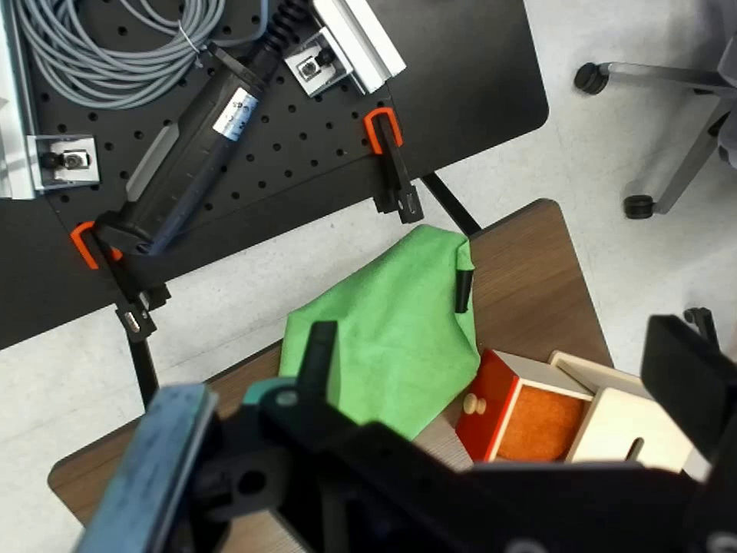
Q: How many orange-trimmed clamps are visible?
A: There are two orange-trimmed clamps.
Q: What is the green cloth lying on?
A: A brown wood-look tabletop
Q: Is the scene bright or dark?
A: The scene is brightly lit.
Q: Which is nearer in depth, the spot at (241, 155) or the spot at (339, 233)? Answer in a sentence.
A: Of the two, the spot at (241, 155) and the spot at (339, 233), the one nearest the camera is the spot at (241, 155).
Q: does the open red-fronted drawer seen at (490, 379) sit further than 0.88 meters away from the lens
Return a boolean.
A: False
